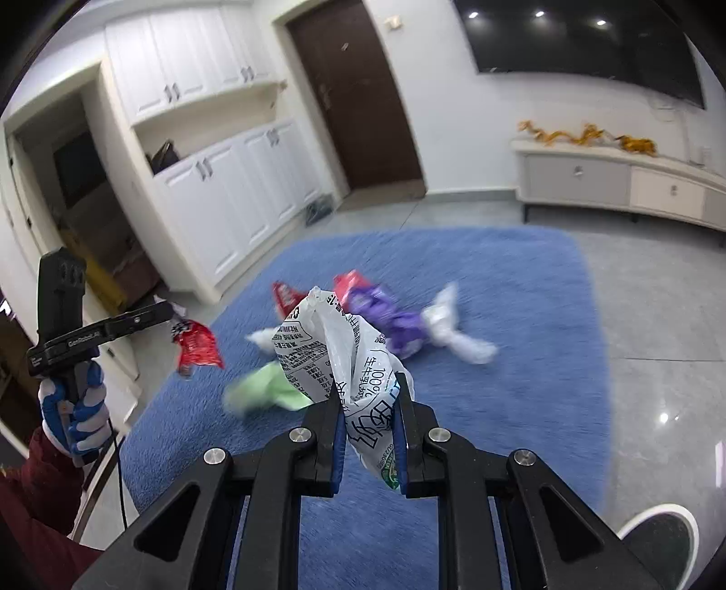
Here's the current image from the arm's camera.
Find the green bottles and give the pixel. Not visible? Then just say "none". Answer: none
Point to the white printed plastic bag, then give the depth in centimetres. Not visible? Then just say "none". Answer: (336, 345), 11.0 centimetres
